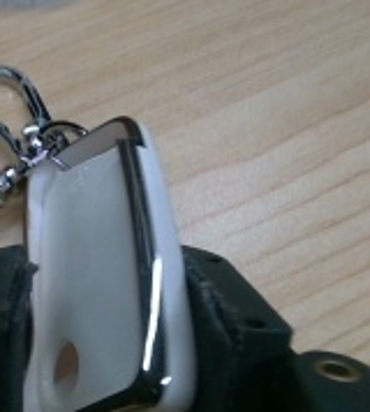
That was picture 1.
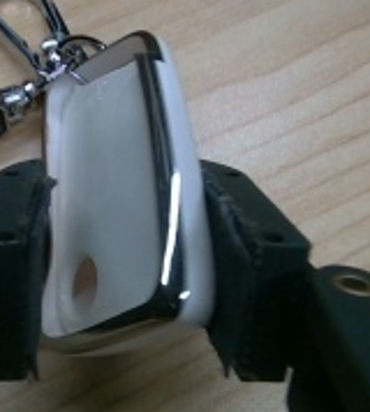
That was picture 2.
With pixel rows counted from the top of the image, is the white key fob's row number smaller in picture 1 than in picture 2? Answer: No
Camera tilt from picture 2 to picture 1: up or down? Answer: Up
